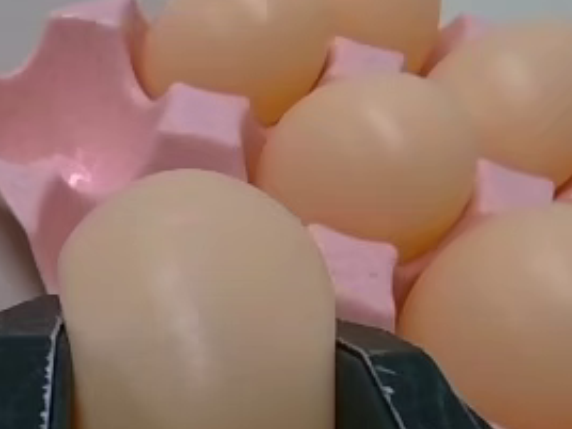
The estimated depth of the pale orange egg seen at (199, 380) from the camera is 3 in.
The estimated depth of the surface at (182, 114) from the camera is 7 in.
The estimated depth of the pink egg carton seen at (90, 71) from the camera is 8 in.
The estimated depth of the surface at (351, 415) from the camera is 3 in.
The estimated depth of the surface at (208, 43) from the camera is 7 in.
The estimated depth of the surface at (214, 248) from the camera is 3 in.
